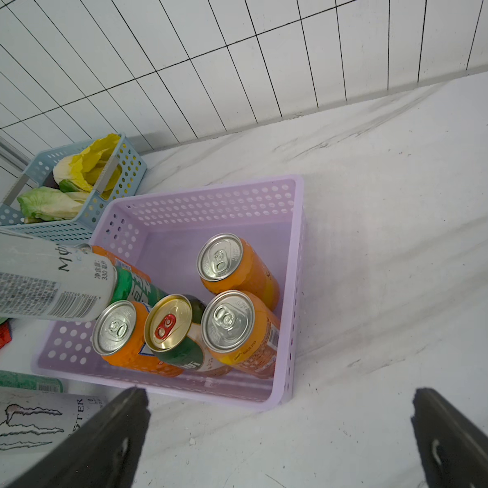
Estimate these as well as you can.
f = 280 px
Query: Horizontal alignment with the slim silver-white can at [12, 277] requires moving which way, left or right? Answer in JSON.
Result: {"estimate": "left"}
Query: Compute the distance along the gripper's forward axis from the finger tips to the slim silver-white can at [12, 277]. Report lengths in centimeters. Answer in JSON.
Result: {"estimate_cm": 13.7}
